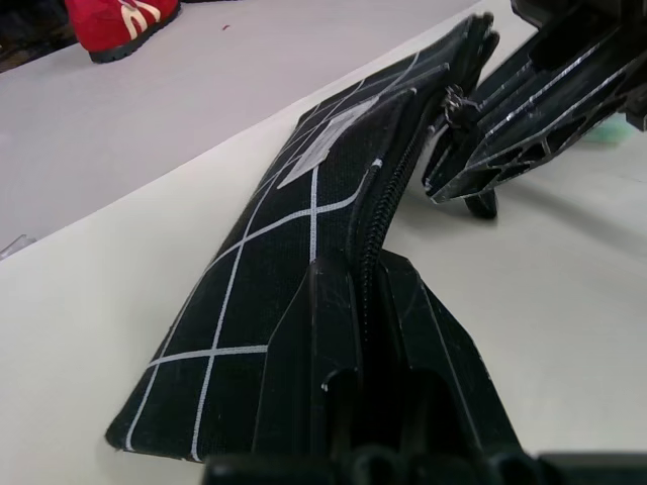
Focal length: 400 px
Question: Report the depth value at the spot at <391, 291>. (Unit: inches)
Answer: 2.8 inches.

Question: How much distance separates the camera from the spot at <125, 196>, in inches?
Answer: 10.4 inches.

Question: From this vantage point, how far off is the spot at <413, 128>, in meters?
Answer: 0.116 meters.

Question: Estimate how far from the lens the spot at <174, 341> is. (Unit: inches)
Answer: 5.4 inches.

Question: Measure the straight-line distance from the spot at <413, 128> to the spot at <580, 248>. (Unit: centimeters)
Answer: 9.9 centimeters.

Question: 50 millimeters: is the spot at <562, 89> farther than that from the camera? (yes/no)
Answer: Yes.

